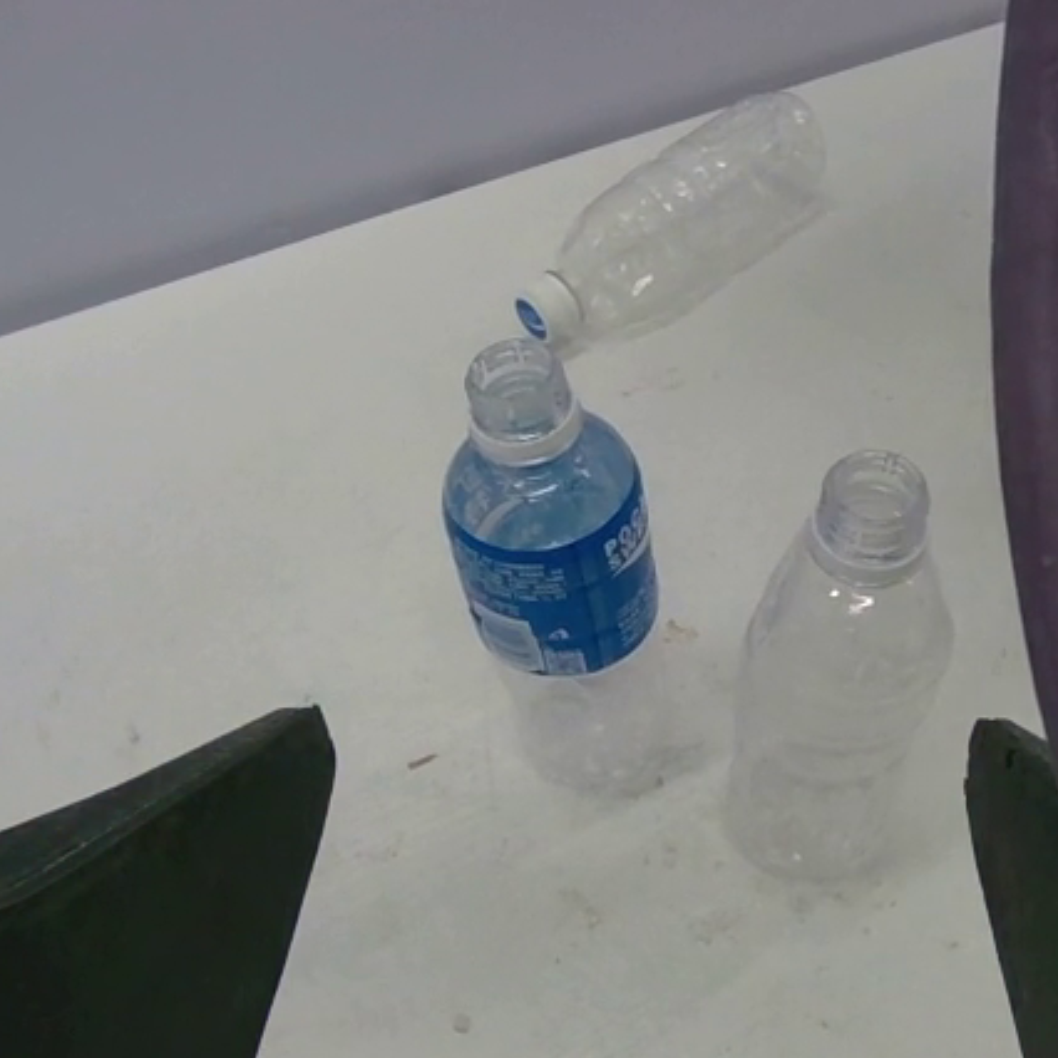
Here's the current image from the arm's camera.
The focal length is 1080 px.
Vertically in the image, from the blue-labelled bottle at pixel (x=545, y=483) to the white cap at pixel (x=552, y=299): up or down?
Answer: Up
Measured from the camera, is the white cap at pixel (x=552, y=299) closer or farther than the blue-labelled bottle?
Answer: Farther
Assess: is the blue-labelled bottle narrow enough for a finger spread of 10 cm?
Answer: Yes
